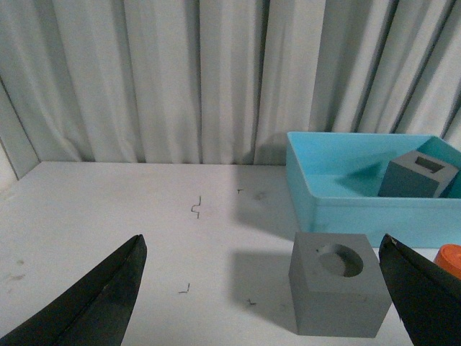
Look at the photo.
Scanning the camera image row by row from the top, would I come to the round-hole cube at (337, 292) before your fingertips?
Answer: no
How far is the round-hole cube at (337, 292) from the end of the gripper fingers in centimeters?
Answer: 23.2
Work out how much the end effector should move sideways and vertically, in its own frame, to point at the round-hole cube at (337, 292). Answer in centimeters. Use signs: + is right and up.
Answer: (10.0, -17.6)
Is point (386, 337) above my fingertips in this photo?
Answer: no
